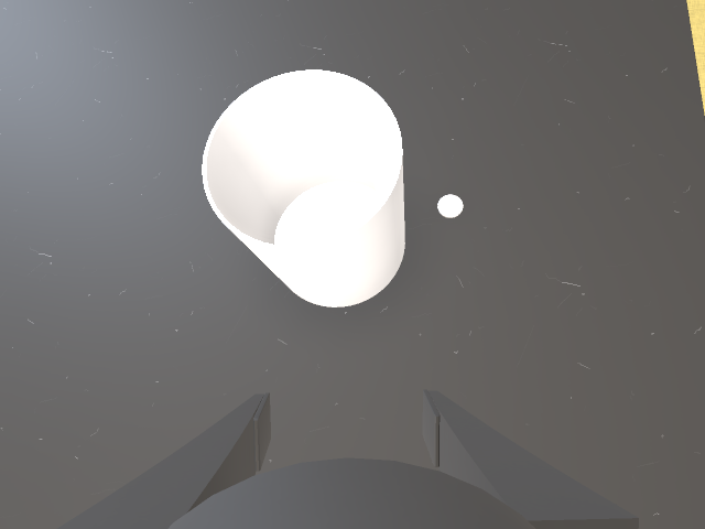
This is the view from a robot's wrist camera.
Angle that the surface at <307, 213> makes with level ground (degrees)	0 deg
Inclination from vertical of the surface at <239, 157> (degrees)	0 deg
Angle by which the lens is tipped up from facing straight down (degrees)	19 deg
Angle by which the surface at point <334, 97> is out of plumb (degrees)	0 deg
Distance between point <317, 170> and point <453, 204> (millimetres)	107 millimetres
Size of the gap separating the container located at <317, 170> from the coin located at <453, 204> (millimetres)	30 millimetres
